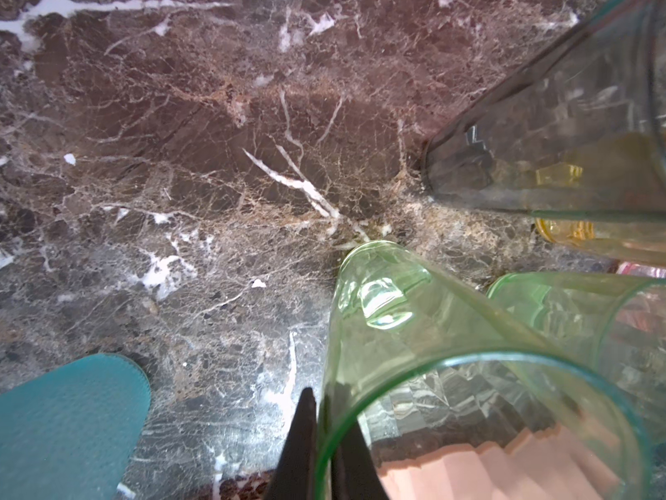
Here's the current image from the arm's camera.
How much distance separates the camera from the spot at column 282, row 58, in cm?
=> 18.8 centimeters
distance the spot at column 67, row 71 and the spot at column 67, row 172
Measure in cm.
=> 5.8 centimeters
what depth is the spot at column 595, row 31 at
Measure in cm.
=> 9.3 centimeters
